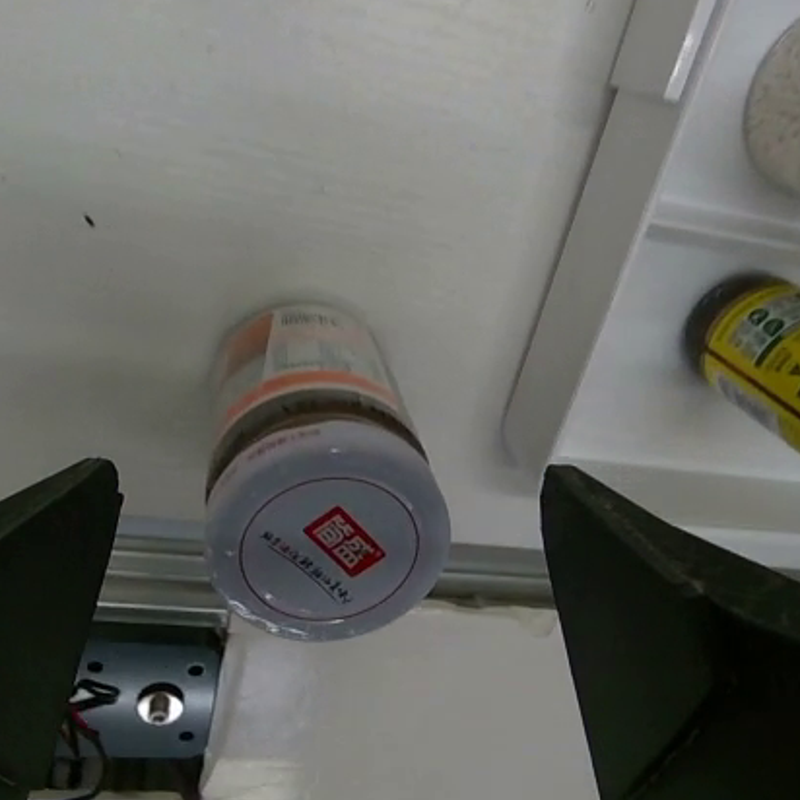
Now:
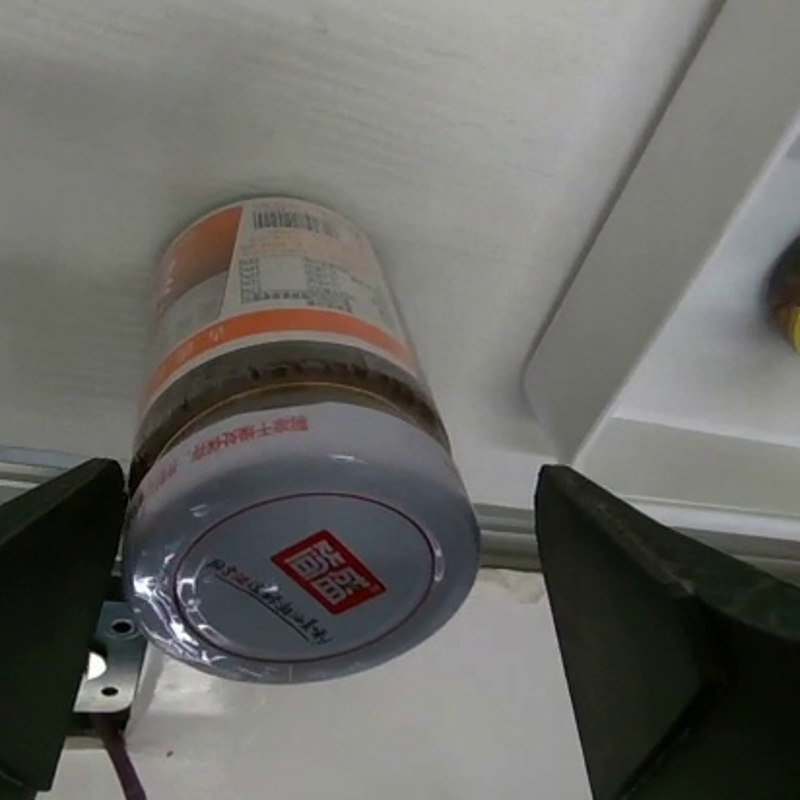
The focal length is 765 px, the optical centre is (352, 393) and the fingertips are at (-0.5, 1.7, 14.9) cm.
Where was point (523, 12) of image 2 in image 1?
[460, 164]
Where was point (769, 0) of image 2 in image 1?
[621, 140]
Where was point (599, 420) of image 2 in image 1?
[557, 447]
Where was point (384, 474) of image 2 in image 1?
[376, 462]
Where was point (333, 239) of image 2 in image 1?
[338, 329]
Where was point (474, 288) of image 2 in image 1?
[454, 363]
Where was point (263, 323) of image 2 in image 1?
[289, 380]
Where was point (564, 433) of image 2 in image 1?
[536, 468]
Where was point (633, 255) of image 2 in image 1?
[563, 323]
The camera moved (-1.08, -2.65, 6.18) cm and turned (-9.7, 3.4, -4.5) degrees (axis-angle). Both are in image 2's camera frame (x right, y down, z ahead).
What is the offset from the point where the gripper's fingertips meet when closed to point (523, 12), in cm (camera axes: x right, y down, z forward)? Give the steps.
Match in image 1: (460, 164)
Lens distortion: small
Without the rotation = (460, 164) rotated by (9.7, -3.4, 4.5) degrees = (444, 25)
Parallax in x = 444 - 523 = -79 px
Pixels from centre = 444 - 352 = 92 px
Depth = (focal length · move right - pixels from centre · move ahead) / parallax = (765 · (-1.08) - 92 · 6.18) / (-79) = (-826.2 - 568.56) / (-79) = -1394.76 / (-79) = 17.7 cm
Right of the camera = (x - centre x) · depth / focal length = (523 - 352) · 17.7 / 765 = 4.0 cm
Down from the camera = (y - centre y) · depth / focal length = (12 - 393) · 17.7 / 765 = -8.8 cm
Offset = (right, down, depth) - fingertips = (4.0, -8.8, 17.7) - (-0.5, 1.7, 14.9) = (4.5, -10.5, 2.8) cm
Would the fingertips close on that exact spot? no
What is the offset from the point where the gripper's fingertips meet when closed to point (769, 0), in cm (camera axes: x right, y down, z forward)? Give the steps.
Match in image 1: (621, 140)
Lens distortion: small
Without the rotation = (621, 140) rotated by (9.7, -3.4, 4.5) degrees = (613, 16)
Parallax in x = 613 - 769 = -156 px
Pixels from centre = 613 - 352 = 261 px
Depth = (focal length · move right - pixels from centre · move ahead) / parallax = (765 · (-1.08) - 261 · 6.18) / (-156) = (-826.2 - 1612.98) / (-156) = -2439.18 / (-156) = 15.6 cm
Right of the camera = (x - centre x) · depth / focal length = (769 - 352) · 15.6 / 765 = 8.5 cm
Down from the camera = (y - centre y) · depth / focal length = (0 - 393) · 15.6 / 765 = -8.0 cm
Offset = (right, down, depth) - fingertips = (8.5, -8.0, 15.6) - (-0.5, 1.7, 14.9) = (9.0, -9.7, 0.7) cm
Would the fingertips close on that exact spot? no
